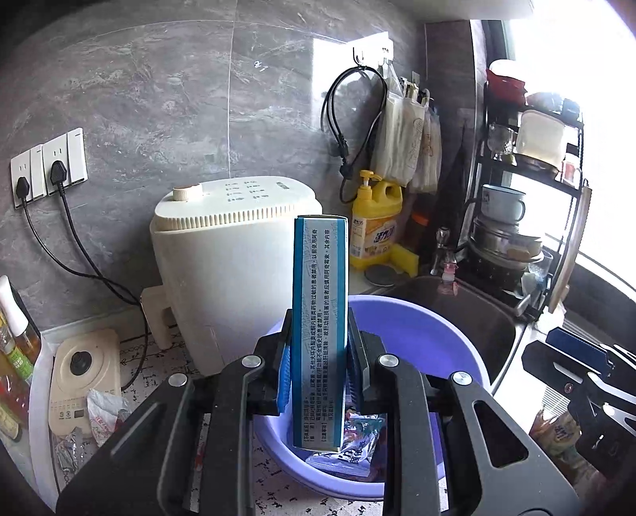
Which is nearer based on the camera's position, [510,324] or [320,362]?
[320,362]

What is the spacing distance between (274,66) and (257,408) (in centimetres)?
49.2

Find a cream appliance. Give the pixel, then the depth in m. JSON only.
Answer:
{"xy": [223, 254], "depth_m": 0.209}

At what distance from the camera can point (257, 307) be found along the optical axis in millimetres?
249

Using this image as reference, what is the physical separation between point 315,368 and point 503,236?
58.8 cm

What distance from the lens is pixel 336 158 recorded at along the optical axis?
1.678ft

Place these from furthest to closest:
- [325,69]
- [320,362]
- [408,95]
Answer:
[408,95] → [325,69] → [320,362]

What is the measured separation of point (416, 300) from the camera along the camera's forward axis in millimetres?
604

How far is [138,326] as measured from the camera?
362 mm

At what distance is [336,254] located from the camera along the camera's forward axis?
9.6 centimetres

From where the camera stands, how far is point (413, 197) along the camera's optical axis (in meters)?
0.661

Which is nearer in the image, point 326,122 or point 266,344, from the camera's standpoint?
point 266,344

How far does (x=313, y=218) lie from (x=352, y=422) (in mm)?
195

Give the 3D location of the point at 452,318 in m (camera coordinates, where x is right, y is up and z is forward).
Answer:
(0.365, -0.173, 0.570)

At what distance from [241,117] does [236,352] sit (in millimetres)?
373

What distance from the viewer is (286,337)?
0.095m

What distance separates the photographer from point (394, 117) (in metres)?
0.477

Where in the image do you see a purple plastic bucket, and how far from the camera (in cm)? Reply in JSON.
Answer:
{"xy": [417, 330], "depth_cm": 23.1}

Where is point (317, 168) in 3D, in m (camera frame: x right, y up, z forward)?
(0.001, 0.184, 0.497)
